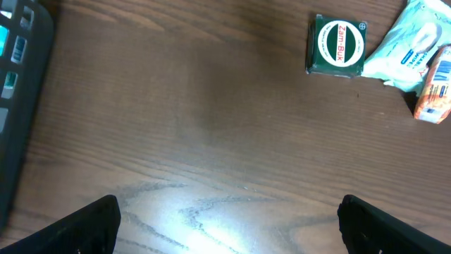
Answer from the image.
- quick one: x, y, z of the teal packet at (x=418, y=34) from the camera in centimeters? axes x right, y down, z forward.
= 22.2, -10.8, 26.3
